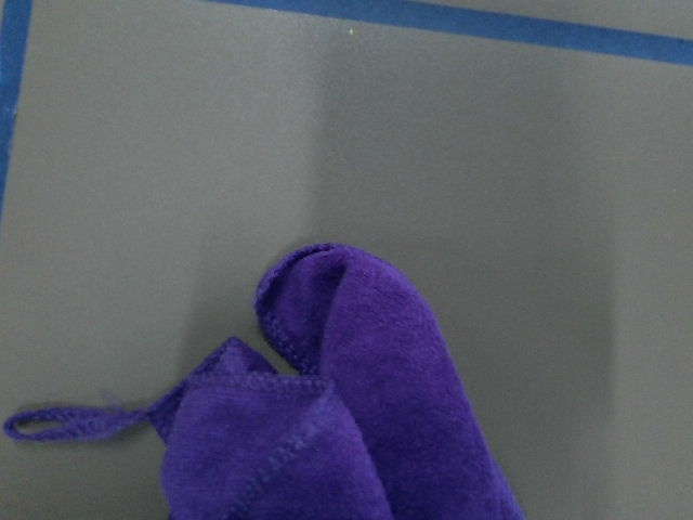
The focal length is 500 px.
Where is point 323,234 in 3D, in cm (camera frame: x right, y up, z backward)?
(-0.9, 0.9, -18.3)

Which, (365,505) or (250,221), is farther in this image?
(250,221)

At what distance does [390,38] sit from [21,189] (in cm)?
14.4

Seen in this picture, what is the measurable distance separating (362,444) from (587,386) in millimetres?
103

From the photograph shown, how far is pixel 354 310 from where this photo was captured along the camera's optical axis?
0.505 feet

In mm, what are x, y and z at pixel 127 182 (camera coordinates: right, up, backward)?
(-79, 27, -180)

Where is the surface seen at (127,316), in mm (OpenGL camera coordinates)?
(-79, -21, -179)

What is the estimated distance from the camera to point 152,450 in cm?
17.8

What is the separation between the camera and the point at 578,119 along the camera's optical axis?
189 millimetres

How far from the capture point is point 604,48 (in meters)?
0.190

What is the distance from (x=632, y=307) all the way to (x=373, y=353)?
10.8 cm

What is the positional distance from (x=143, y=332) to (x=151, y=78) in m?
0.092

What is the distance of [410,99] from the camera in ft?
0.609

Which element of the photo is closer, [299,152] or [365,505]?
[365,505]

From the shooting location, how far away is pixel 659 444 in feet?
0.615

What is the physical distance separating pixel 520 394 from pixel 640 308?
5.6 cm

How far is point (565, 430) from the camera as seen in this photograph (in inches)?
7.31

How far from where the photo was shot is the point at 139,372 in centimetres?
17.9

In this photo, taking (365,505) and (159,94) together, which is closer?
(365,505)

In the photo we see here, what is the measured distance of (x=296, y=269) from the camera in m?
0.172

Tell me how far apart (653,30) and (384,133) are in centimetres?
11.2
